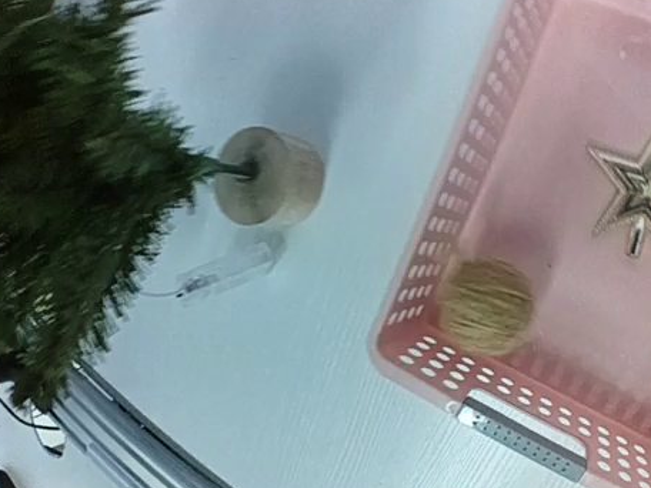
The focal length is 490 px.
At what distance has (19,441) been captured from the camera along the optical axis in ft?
2.157

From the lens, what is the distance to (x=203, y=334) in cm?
44.7

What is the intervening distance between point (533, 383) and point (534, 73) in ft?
0.699

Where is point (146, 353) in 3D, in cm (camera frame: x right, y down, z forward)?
(-19.1, 11.3, 49.0)

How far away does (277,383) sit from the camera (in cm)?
40.8

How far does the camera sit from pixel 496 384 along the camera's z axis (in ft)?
0.930

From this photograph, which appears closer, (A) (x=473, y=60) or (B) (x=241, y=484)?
(A) (x=473, y=60)

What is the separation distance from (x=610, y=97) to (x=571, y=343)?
16.7 cm

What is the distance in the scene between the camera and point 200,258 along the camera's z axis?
449 millimetres

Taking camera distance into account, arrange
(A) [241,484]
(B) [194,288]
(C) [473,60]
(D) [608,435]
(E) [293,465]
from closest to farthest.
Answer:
(D) [608,435], (C) [473,60], (B) [194,288], (E) [293,465], (A) [241,484]

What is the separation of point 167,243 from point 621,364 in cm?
40.8

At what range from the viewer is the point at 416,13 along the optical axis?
1.137ft

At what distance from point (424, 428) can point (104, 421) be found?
0.388 m

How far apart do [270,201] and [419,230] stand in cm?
12.9

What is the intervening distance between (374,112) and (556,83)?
136 mm

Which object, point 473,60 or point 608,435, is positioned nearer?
point 608,435

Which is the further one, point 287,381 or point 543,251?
point 287,381

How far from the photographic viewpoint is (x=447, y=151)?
10.02 inches

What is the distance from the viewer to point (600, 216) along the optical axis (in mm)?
283

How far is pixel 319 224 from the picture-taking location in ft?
1.269

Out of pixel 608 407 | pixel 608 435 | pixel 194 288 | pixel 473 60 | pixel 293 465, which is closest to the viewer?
pixel 608 435

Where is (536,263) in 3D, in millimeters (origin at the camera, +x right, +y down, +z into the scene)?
(139, 12, 305)

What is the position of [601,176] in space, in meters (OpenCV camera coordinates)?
(0.178, -0.047, 0.283)
